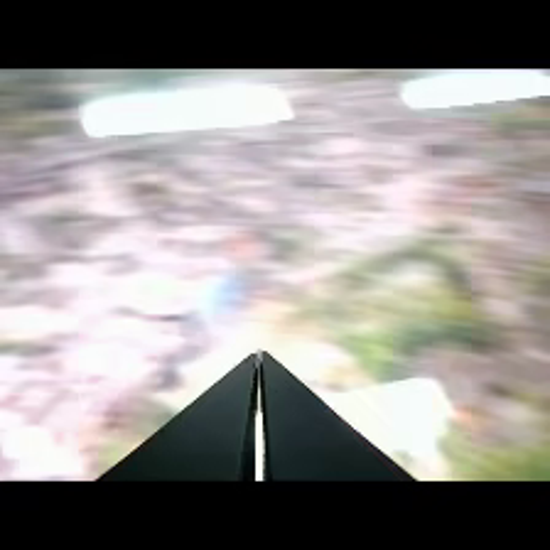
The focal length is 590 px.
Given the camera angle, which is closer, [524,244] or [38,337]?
[38,337]

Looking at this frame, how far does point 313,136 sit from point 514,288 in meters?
0.285

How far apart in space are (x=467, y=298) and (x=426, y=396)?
0.421 ft

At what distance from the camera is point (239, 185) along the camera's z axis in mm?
637

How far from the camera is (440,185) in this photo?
70.0 centimetres

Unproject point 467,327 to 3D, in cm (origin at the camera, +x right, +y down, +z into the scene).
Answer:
(21.4, 4.5, 59.5)

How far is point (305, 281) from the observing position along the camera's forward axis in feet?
1.930

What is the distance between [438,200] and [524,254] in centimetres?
11.5

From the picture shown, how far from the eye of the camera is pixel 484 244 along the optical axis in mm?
669

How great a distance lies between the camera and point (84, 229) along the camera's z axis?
0.569 meters

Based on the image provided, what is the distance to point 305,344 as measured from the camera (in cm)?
54.4

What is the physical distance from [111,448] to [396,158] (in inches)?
18.85

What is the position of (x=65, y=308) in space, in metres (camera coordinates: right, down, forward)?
(-0.170, 0.022, 0.523)

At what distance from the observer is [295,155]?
676 mm

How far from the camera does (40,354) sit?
49.7cm

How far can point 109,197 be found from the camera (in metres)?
0.595

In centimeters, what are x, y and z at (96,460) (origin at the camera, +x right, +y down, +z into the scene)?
(-12.5, 13.9, 46.3)

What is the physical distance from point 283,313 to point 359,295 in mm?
82

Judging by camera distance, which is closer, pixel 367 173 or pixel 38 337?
pixel 38 337

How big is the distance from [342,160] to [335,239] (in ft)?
0.390
